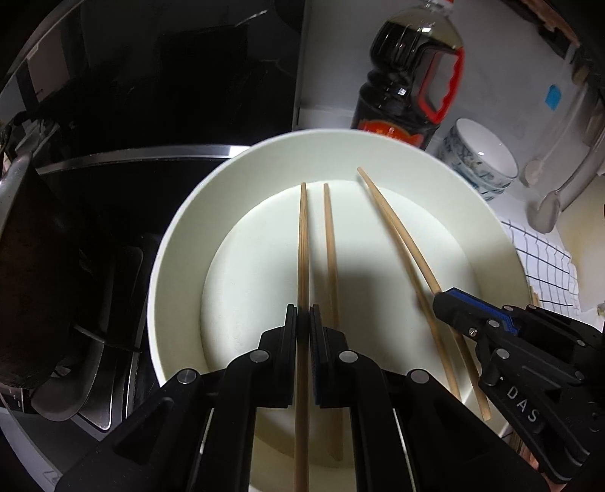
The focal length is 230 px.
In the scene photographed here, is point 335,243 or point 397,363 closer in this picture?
point 397,363

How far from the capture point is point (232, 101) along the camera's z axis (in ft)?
0.699

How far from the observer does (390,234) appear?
0.677ft

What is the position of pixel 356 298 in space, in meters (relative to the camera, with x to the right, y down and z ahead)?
(0.042, 0.035, 0.175)

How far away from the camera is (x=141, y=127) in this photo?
233mm

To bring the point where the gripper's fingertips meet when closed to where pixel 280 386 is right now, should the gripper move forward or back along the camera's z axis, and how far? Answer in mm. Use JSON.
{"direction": "back", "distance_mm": 64}

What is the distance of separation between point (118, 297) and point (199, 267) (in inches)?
3.19

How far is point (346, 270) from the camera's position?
18.5 cm

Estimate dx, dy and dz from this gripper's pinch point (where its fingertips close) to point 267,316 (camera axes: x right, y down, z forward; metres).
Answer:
(-0.025, 0.011, 0.031)

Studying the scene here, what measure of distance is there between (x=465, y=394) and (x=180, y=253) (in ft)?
0.813

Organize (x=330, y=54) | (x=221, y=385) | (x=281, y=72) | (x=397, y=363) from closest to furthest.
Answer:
1. (x=221, y=385)
2. (x=397, y=363)
3. (x=281, y=72)
4. (x=330, y=54)

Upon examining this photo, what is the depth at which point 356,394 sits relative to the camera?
2.40 inches

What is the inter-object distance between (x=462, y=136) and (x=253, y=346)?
32.3cm

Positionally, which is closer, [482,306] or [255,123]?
[482,306]

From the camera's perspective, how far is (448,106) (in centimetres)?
16.7

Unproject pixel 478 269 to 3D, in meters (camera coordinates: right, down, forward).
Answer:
(0.185, 0.017, 0.193)

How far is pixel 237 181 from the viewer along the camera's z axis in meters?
0.167

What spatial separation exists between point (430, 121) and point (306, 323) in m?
0.235

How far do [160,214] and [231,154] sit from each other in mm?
114

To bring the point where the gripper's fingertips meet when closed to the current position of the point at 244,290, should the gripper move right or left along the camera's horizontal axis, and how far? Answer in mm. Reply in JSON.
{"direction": "left", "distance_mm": 43}

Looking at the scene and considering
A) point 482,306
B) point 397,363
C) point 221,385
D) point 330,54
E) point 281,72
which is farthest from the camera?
point 330,54

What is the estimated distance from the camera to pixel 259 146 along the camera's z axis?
165mm

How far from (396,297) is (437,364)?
7.0cm

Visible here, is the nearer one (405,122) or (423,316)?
(423,316)

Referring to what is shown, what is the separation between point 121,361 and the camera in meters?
0.132

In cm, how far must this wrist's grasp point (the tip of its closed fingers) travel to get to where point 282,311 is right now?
3.8

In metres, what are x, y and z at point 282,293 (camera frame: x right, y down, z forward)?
(-0.015, 0.030, 0.172)
